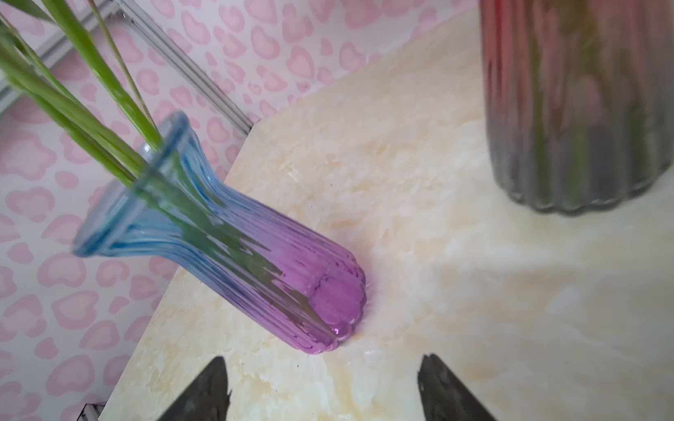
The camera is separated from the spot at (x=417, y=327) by 23.9 centimeters.
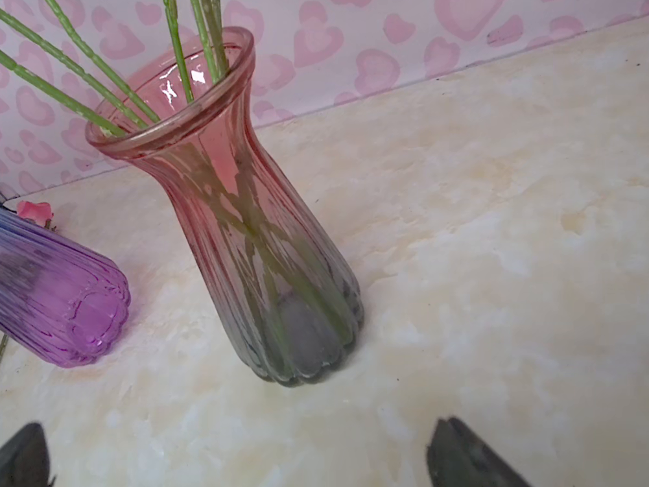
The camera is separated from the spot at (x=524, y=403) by 28.6 centimeters.
